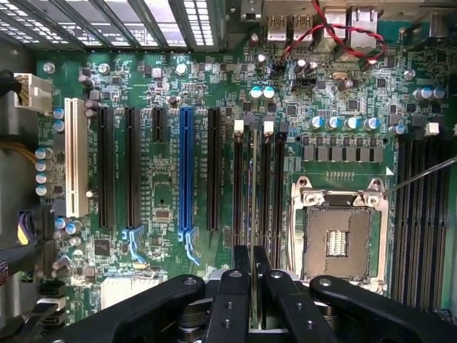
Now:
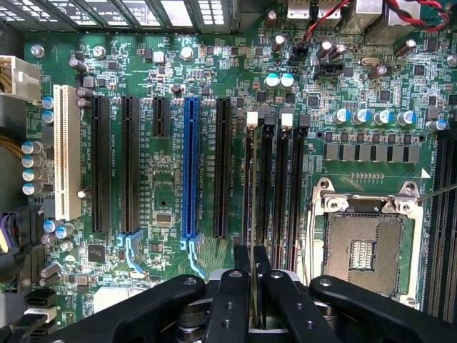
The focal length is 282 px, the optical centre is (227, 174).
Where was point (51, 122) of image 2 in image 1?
[62, 130]
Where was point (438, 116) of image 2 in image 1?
[398, 121]
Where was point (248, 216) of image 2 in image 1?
[238, 212]
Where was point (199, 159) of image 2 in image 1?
[193, 162]
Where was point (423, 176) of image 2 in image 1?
[387, 173]
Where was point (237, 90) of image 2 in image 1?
[226, 101]
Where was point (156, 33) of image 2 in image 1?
[154, 52]
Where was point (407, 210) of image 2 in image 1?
[374, 203]
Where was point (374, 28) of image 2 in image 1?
[341, 48]
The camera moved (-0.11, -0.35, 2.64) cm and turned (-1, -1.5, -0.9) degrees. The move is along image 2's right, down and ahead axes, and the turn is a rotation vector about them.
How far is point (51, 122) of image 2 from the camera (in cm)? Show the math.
Same point in image 1: (62, 130)
Lens distortion: small
Corrected for the turn = (62, 130) rotated by (1, 1.5, 0.9) degrees = (72, 123)
Disparity in x = 72 − 51 = 21 px
Pixels from centre = 72 − 227 = -155 px
Depth = (focal length × move right − pixels from centre × move ahead) ÷ disparity = (282 × (-0.11) − (-155) × 2.64) ÷ 21 = (-31.02 − (-409.2)) ÷ 21 = 378.18 ÷ 21 = 18.0 cm
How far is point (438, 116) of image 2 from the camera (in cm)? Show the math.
Same point in image 1: (398, 121)
Lens distortion: small
Corrected for the turn = (398, 121) rotated by (1, 1.5, 0.9) degrees = (410, 118)
Disparity in x = 410 − 438 = -28 px
Pixels from centre = 410 − 227 = 183 px
Depth = (focal length × move right − pixels from centre × move ahead) ÷ disparity = (282 × (-0.11) − 183 × 2.64) ÷ (-28) = (-31.02 − 483.12) ÷ (-28) = -514.14 ÷ (-28) = 18.4 cm
